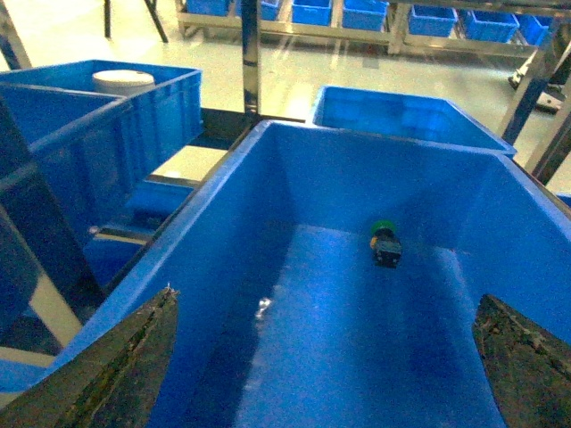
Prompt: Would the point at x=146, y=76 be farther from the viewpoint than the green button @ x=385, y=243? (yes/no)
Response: yes

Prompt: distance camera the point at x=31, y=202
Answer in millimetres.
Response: 248 mm

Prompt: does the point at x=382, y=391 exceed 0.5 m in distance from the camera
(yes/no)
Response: no

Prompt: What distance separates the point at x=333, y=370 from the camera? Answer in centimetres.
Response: 38.6 cm

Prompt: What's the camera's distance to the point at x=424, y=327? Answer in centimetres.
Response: 44.6 cm

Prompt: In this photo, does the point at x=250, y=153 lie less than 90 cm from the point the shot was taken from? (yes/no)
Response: yes

